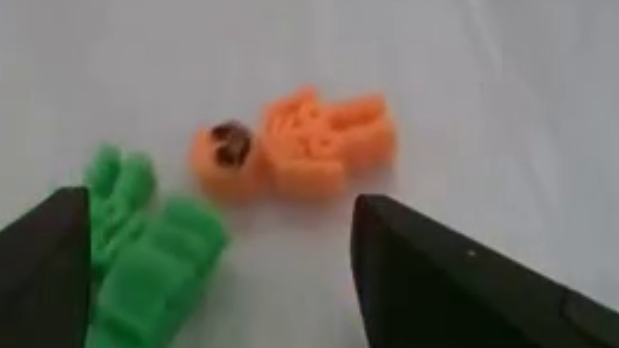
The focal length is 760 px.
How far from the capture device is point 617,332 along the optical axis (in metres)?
0.072

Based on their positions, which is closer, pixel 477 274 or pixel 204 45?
pixel 477 274

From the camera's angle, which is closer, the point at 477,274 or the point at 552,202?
the point at 477,274

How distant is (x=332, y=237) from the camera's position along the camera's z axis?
13.8 centimetres

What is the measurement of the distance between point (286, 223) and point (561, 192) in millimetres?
47

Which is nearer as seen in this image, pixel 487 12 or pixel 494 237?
pixel 494 237

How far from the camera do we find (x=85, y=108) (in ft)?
0.510

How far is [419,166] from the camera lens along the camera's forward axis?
14.5 cm

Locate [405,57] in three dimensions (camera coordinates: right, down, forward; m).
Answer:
(0.019, -0.024, 0.161)

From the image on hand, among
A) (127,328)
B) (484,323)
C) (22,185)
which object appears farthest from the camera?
(22,185)

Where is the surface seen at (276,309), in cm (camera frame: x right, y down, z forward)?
(-0.6, 2.2, 13.0)

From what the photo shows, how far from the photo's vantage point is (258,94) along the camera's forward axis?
15.6 centimetres

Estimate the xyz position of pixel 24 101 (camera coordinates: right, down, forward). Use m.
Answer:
(-0.062, -0.016, 0.157)

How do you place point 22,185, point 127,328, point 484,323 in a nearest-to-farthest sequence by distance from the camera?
point 484,323 → point 127,328 → point 22,185

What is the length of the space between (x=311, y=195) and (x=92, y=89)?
5.5cm

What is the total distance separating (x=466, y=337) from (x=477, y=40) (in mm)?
96

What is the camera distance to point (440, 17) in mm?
167

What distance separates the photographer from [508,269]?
8.4 cm

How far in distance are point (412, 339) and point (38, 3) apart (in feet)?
0.425

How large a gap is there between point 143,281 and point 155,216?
0.66 inches

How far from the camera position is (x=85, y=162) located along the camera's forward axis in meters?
0.148

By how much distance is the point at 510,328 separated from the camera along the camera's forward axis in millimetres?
72

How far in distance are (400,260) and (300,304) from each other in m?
0.042
